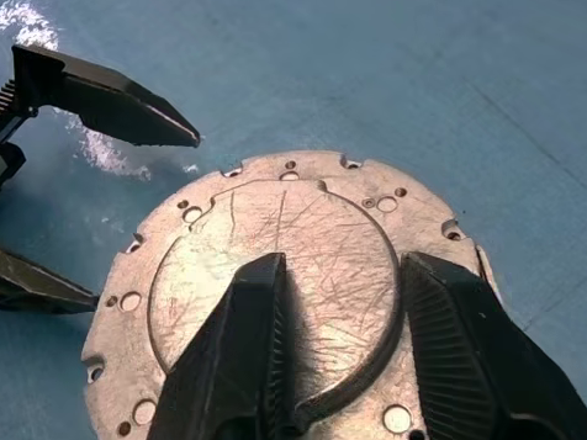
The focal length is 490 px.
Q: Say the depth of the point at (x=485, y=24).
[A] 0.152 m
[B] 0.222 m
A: B
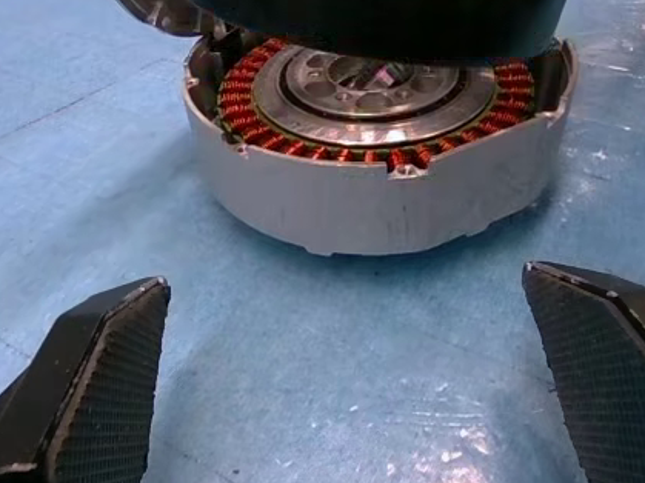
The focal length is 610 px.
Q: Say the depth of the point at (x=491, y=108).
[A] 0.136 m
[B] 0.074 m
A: A
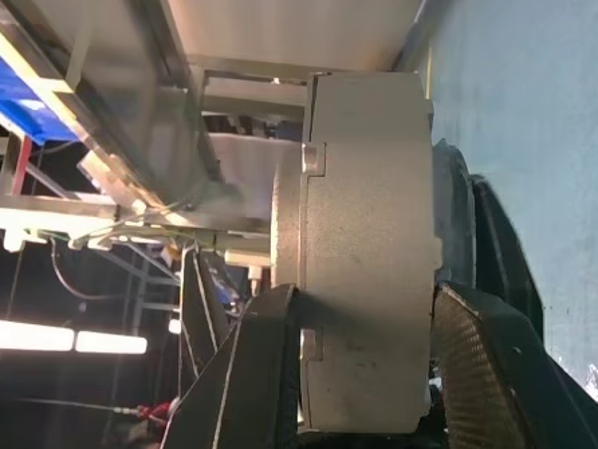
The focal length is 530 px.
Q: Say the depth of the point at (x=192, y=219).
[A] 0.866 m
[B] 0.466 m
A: A
